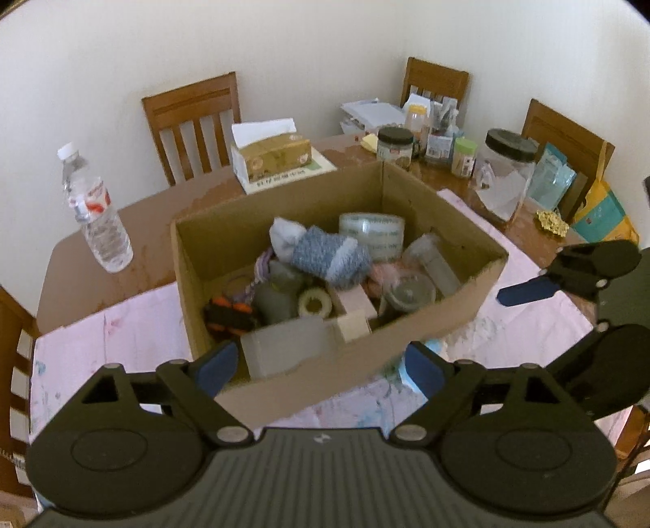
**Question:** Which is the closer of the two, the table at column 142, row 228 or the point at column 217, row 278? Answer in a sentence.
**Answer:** The table at column 142, row 228 and the point at column 217, row 278 differ in depth, and the closer of them is the point at column 217, row 278.

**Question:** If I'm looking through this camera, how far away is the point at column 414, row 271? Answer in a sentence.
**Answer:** The distance between the lens and the point at column 414, row 271 is 35 centimetres.

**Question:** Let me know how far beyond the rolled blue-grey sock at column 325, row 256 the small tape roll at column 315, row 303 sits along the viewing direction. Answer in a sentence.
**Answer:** The distance from the camera to the small tape roll at column 315, row 303 minus the distance to the rolled blue-grey sock at column 325, row 256 comes out to 5 centimetres.

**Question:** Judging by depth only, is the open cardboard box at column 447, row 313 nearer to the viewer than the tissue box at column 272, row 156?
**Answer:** yes

